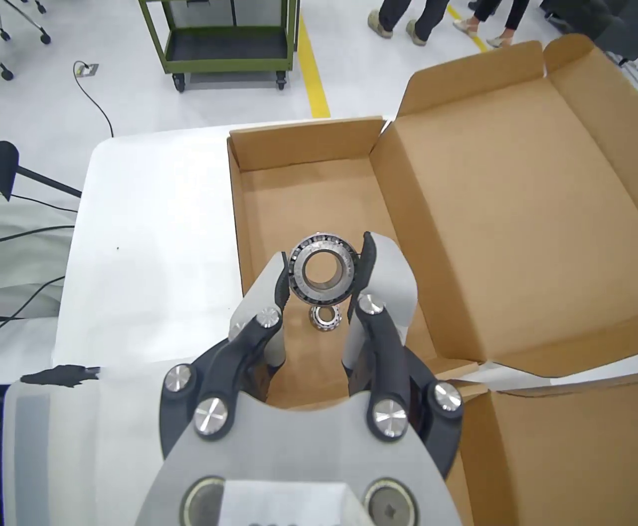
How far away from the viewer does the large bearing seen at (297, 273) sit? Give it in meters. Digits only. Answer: 0.120
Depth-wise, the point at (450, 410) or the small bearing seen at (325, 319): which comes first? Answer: point at (450, 410)
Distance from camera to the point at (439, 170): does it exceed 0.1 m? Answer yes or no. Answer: yes
